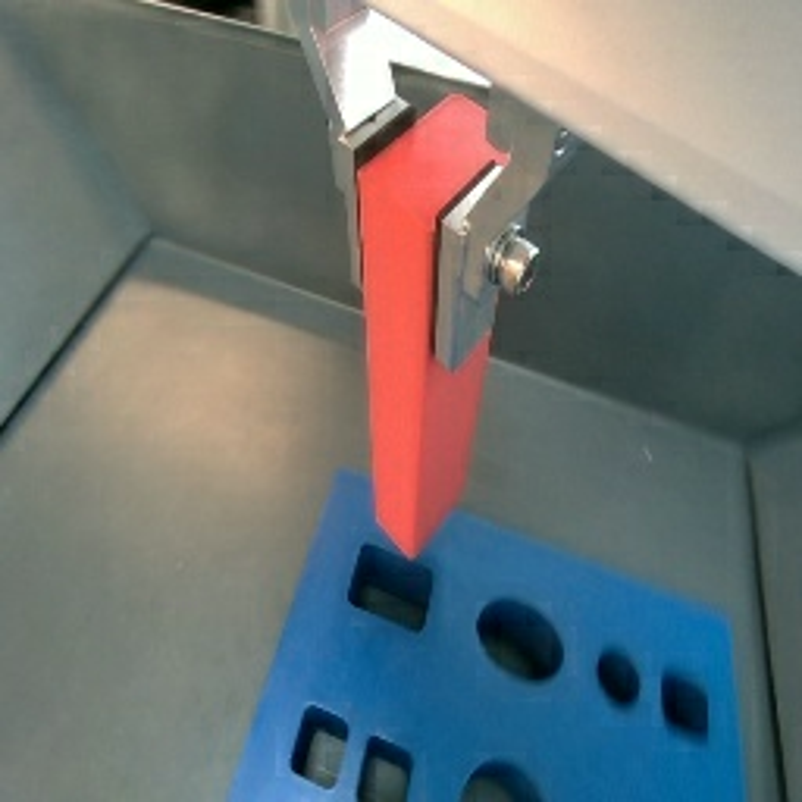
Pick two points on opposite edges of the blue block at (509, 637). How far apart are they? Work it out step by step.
Actual size ≈ 23.8 cm
Endpoints: (283, 637), (728, 637)
Apparent size = 728 - 283 = 445 px
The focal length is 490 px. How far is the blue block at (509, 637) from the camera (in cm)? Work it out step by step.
Distance = focal length × actual size / apparent size = 490 × 23.8 / 445 = 26.2 cm
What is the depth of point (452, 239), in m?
0.111
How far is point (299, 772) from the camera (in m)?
0.251
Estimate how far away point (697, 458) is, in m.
0.374
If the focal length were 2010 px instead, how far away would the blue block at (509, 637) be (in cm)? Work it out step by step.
Distance = focal length × actual size / apparent size = 2010 × 23.8 / 445 = 107.5 cm
